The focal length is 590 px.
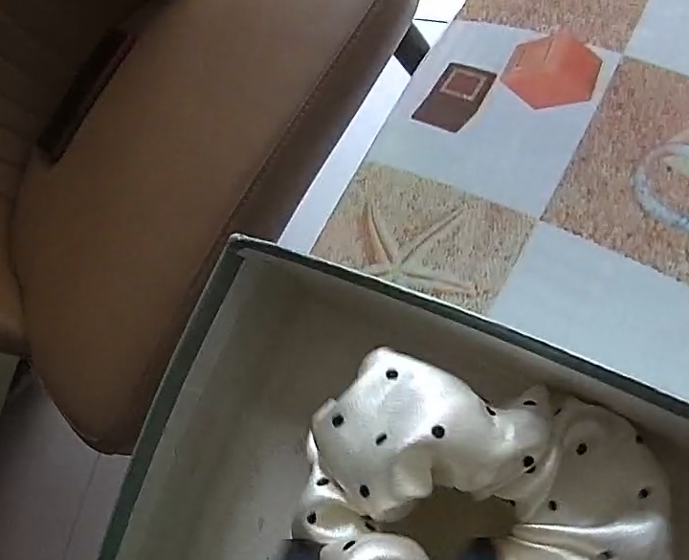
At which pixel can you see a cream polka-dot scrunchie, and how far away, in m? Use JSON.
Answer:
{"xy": [555, 514], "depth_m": 0.107}

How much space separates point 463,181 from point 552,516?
3.96 inches

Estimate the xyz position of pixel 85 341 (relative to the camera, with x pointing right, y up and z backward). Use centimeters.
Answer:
(-21.5, -4.2, -45.4)

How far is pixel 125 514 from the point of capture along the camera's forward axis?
16.2 cm

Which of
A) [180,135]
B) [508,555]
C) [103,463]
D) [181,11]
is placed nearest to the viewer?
[508,555]

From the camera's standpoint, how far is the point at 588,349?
137 mm

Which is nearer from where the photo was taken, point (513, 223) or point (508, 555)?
point (508, 555)

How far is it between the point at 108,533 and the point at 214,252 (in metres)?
0.276

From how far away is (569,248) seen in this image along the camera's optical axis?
14.8 centimetres

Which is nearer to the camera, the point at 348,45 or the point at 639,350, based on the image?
the point at 639,350

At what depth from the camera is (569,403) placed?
0.117 m

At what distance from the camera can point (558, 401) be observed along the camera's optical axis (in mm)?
119

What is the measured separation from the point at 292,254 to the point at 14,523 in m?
1.398

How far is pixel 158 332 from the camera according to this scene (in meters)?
0.414

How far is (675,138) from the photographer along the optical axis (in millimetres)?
142

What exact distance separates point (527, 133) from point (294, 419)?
10.9 centimetres

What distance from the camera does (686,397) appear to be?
12.0cm

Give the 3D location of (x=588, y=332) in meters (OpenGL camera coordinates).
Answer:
(0.061, -0.011, -0.138)
